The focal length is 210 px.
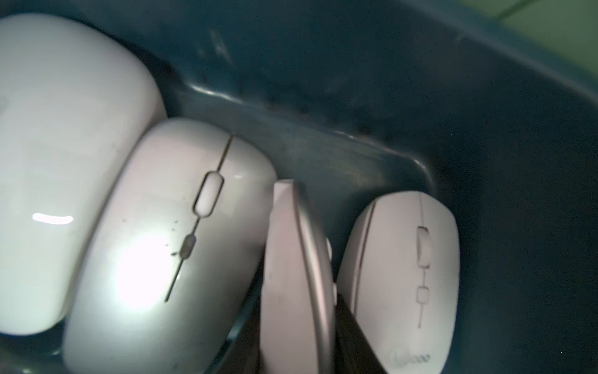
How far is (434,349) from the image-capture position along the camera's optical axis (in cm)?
9.4

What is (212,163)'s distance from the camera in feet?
0.255

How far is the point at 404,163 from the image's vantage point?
0.118 meters

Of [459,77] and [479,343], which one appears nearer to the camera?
[459,77]

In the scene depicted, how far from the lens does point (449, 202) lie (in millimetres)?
117

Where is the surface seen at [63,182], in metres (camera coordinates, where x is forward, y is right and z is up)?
(0.069, -0.077, 0.002)

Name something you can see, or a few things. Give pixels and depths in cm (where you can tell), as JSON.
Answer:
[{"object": "pale mouse", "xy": [405, 275], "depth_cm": 9.3}, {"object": "silver mouse", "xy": [168, 242]}]

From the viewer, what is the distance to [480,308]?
10.0 cm

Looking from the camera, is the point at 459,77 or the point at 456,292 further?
the point at 456,292

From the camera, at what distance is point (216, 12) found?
0.192ft

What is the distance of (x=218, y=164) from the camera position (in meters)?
0.078

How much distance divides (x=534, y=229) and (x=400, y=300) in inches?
2.38

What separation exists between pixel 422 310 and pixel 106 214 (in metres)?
0.130

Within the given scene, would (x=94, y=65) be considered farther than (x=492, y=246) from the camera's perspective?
No

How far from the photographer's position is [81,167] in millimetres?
70

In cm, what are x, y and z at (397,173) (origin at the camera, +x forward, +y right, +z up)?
(11.8, 5.7, 0.8)

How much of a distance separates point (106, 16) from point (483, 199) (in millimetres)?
171

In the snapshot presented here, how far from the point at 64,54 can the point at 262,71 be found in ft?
0.218
